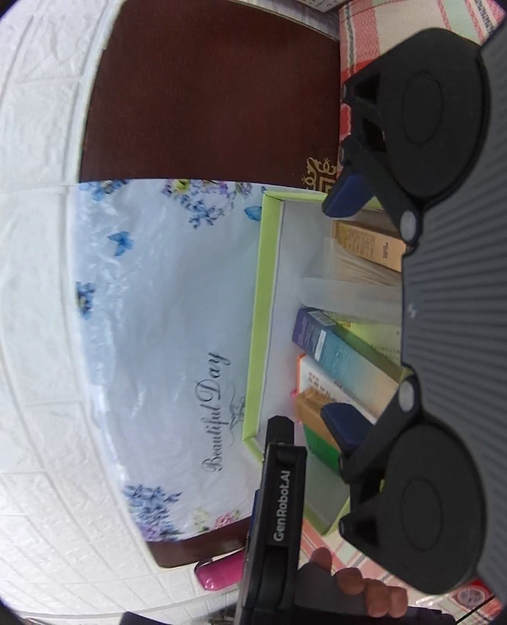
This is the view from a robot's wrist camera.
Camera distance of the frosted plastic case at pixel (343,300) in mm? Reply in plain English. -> From where the picture was taken, the frosted plastic case at pixel (343,300) is about 239 mm away.
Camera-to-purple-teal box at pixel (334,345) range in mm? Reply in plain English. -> The purple-teal box at pixel (334,345) appears at a camera distance of 245 mm.
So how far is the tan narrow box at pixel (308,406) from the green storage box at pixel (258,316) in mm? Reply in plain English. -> The tan narrow box at pixel (308,406) and the green storage box at pixel (258,316) sit about 99 mm from each other.
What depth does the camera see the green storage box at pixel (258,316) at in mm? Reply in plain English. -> In this image, the depth of the green storage box at pixel (258,316) is roughly 270 mm.
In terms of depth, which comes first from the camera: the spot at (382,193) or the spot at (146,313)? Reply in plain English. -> Of the spot at (382,193) and the spot at (146,313), the shallower in depth is the spot at (382,193).
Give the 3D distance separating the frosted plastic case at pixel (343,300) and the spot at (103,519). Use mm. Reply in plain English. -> The frosted plastic case at pixel (343,300) and the spot at (103,519) are 429 mm apart.
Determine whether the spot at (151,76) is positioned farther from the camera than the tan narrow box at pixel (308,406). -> no
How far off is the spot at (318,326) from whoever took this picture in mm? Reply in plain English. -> The z-distance from the camera to the spot at (318,326) is 262 mm.
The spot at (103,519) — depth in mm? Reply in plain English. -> As far as I can tell, the spot at (103,519) is 298 mm from the camera.
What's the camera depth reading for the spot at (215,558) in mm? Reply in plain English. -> The camera sees the spot at (215,558) at a depth of 425 mm.
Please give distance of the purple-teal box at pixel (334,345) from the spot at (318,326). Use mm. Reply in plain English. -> The distance from the purple-teal box at pixel (334,345) to the spot at (318,326) is 25 mm.
